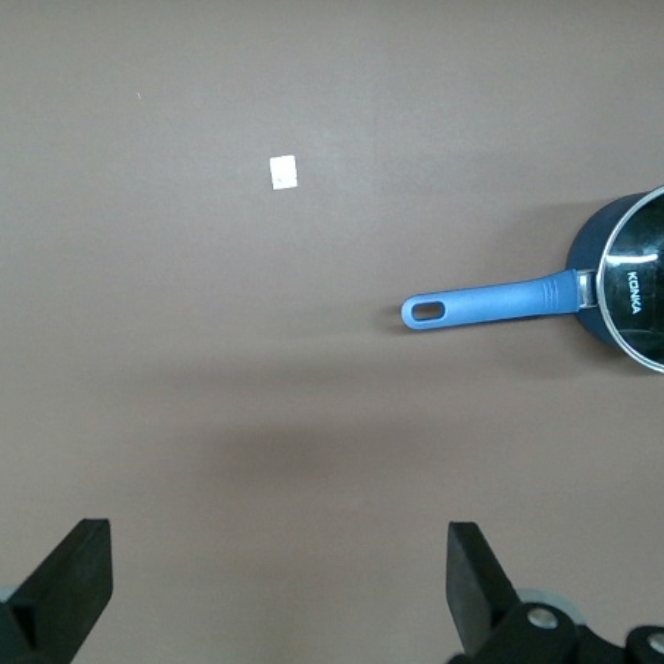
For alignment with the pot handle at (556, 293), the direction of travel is right.
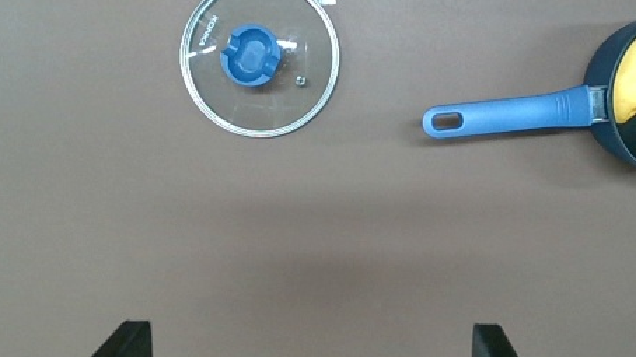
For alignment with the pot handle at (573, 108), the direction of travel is right.
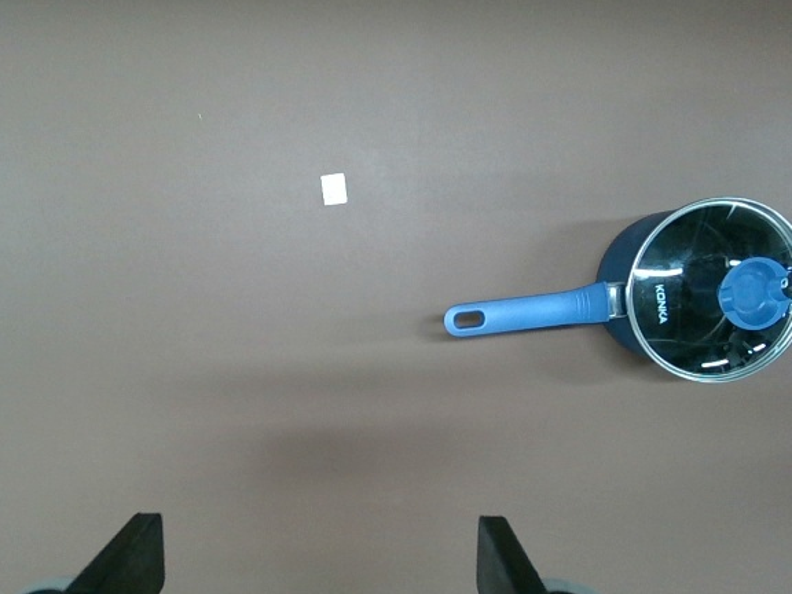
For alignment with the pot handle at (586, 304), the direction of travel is right.
